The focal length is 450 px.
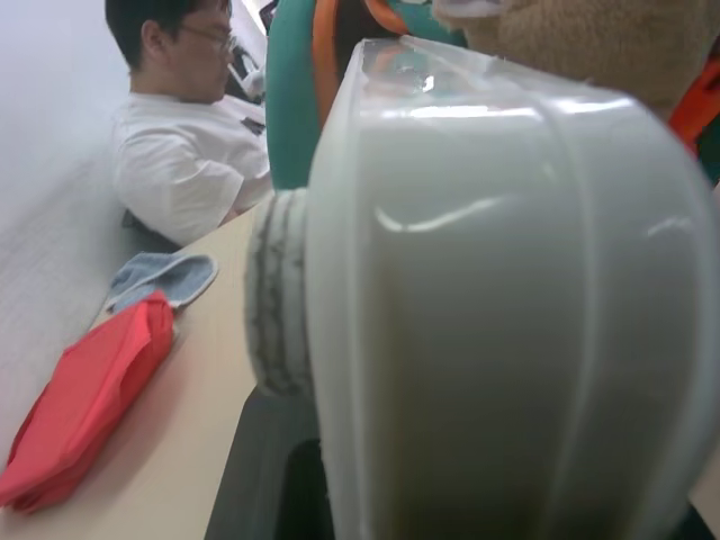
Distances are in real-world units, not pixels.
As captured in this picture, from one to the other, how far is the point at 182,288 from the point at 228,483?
60.2cm

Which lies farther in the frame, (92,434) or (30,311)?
(30,311)

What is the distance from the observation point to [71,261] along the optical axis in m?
0.709

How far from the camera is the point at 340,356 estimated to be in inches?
2.04

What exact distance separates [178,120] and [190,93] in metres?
0.105

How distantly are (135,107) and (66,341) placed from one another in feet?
1.598

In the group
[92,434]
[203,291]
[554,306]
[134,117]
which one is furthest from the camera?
[134,117]

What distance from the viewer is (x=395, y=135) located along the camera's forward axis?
55mm

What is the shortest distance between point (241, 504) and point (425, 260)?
4.2cm

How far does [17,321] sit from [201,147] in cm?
41.0

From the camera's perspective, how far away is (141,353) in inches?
18.52

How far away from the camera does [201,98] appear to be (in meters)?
0.937

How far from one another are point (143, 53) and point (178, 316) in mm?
600

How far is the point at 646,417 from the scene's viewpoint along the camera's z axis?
0.053 metres

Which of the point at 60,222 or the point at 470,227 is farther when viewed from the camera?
the point at 60,222

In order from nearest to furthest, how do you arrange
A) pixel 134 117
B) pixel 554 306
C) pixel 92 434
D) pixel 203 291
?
pixel 554 306 → pixel 92 434 → pixel 203 291 → pixel 134 117

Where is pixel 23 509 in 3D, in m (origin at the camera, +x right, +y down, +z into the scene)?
(-0.321, 0.227, 0.421)

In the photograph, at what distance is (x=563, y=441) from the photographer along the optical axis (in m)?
0.054

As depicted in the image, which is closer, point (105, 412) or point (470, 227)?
point (470, 227)

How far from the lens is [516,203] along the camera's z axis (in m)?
0.051

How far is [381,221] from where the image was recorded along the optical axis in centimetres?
5.0

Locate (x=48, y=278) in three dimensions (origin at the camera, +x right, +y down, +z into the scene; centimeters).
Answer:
(-46.7, 1.0, 66.3)

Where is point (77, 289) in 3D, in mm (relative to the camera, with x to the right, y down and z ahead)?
(-448, 29, 701)
